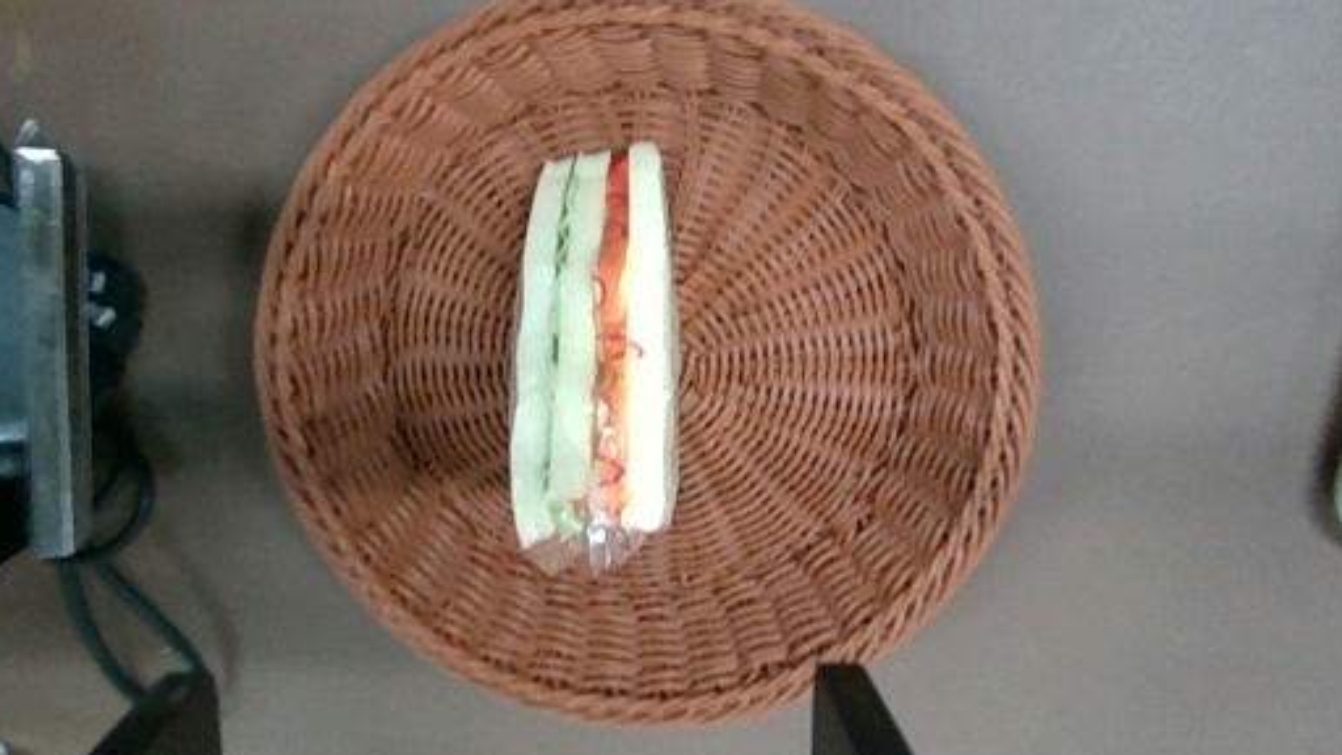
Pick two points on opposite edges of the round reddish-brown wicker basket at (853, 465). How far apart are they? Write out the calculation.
Real size: about 29.0 cm
Edges: (310, 528), (986, 170)
Size in pixels = sqrt((986 - 310)^2 + (528 - 170)^2) = 765 px
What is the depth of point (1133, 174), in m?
0.40
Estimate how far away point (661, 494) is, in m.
0.32
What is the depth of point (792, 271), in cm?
40.0
